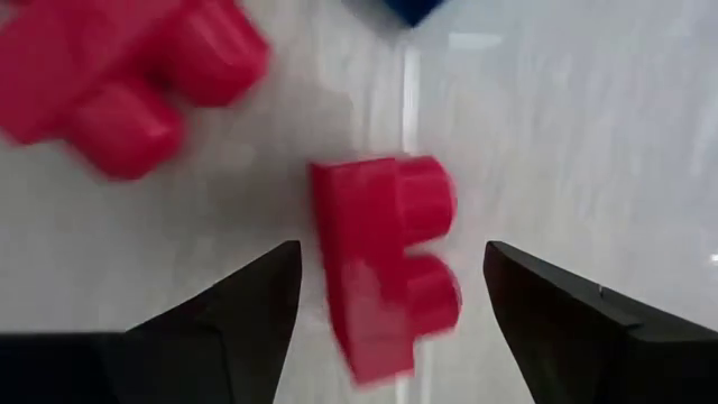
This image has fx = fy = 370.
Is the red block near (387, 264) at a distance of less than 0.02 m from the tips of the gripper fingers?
yes

